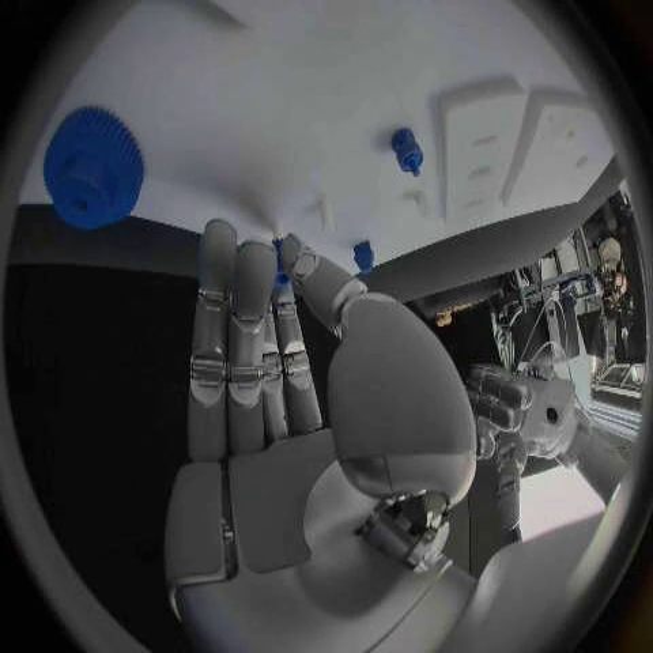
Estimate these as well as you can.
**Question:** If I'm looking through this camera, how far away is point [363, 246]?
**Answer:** 176mm.

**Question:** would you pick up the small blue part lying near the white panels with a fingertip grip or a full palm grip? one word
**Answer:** fingertip

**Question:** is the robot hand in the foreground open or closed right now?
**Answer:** it's closed in a pinch, with the thumb and fingertips around a small blue piece.

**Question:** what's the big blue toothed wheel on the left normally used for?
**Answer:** passing on rotation in a machine

